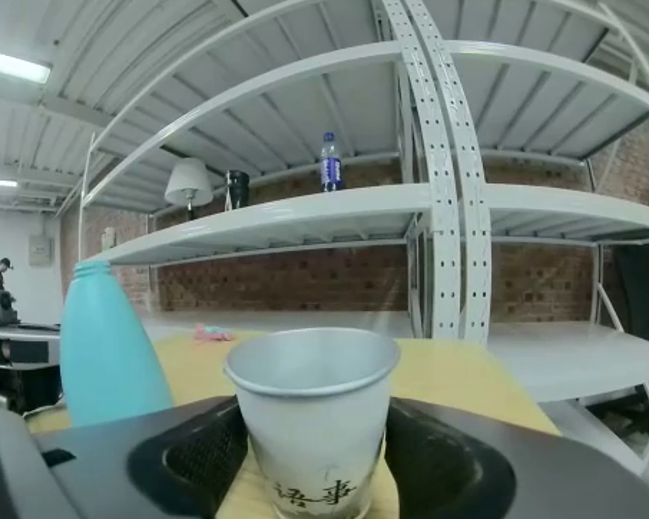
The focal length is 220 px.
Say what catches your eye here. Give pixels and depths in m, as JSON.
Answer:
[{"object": "cup", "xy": [311, 410], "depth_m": 0.055}]

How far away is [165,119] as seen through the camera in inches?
41.62

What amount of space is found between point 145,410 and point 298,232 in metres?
0.735

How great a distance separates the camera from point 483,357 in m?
0.249

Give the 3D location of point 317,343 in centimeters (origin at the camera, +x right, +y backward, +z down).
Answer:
(-0.3, -10.2, 4.1)

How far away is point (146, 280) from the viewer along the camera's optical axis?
1632mm

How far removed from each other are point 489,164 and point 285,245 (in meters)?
1.150

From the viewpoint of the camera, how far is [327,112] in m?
0.748

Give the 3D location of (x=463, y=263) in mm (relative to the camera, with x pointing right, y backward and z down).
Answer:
(284, -404, 1)

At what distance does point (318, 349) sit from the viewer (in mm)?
101

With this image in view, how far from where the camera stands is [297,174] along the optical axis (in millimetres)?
1185

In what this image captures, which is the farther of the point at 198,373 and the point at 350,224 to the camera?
the point at 350,224

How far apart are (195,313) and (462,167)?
1518mm

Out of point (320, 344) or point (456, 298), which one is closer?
point (320, 344)

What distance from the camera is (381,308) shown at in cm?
106.2

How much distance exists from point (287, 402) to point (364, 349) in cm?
4.6

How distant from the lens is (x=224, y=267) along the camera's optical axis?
1357 millimetres

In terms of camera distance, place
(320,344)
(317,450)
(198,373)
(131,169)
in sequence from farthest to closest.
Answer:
(131,169) > (198,373) > (320,344) > (317,450)
